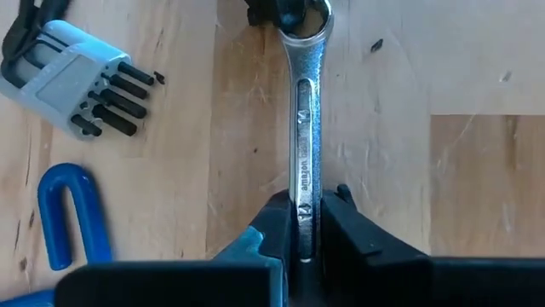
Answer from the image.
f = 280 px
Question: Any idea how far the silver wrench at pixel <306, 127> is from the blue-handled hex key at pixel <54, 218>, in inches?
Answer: 4.5 in

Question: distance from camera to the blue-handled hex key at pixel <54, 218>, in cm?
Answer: 11.7 cm

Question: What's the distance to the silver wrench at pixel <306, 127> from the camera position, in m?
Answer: 0.096 m

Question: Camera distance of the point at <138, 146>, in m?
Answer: 0.118 m

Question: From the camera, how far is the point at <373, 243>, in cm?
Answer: 6.4 cm

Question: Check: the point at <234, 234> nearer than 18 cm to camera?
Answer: yes

